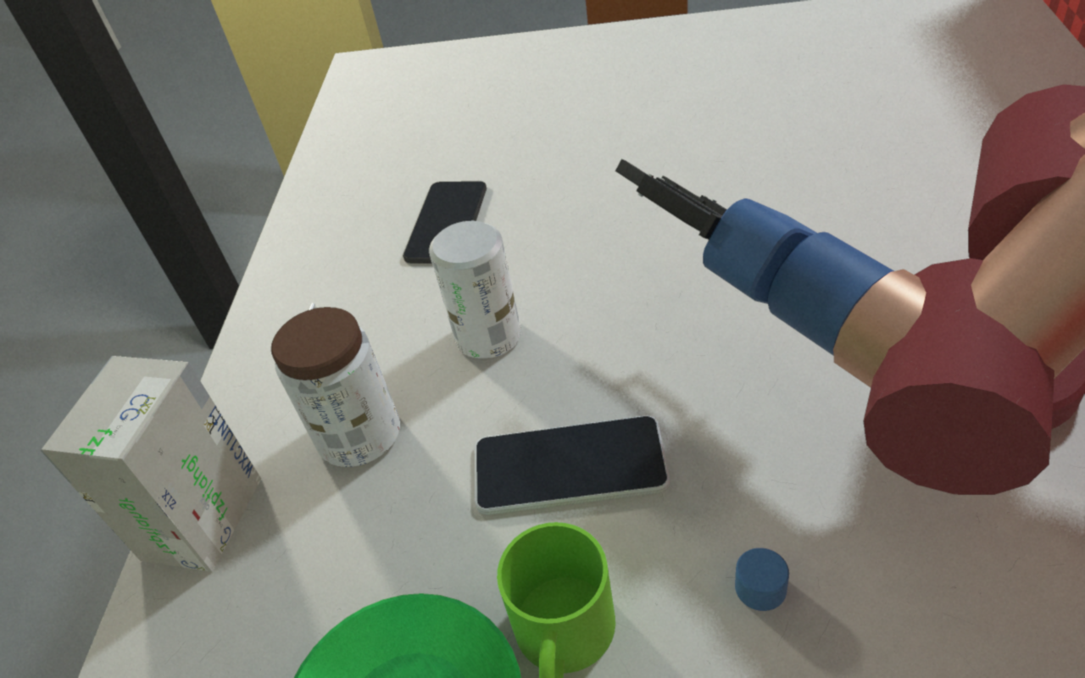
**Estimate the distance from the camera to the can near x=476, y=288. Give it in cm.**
75.5cm

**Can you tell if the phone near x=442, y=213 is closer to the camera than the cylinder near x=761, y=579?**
No

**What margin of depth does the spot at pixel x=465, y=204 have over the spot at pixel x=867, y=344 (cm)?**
43.5cm

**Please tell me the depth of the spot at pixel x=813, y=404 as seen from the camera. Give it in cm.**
73.4cm

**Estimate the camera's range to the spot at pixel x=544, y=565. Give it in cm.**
63.0cm

